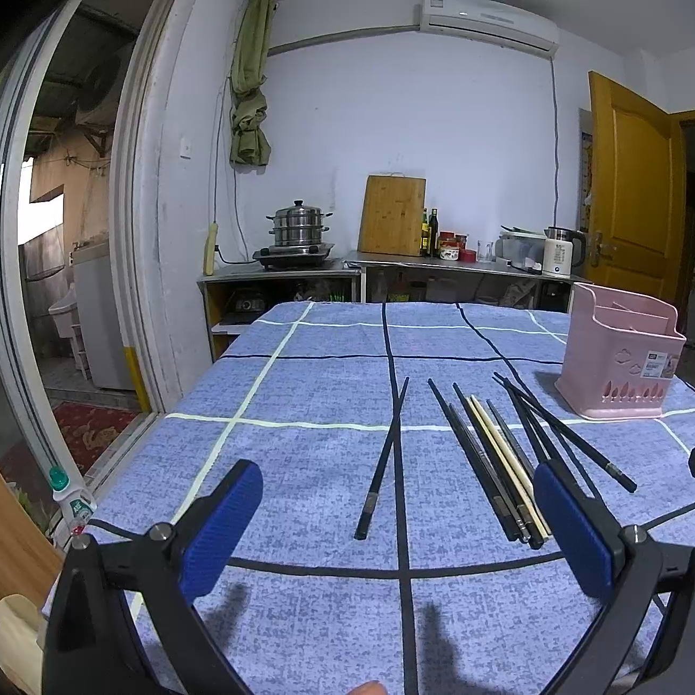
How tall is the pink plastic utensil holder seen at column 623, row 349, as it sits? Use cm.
12.3
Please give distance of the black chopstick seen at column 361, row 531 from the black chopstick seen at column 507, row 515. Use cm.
10.3
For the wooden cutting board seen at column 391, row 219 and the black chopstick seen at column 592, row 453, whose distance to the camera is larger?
wooden cutting board
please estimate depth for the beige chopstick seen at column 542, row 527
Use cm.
19.5
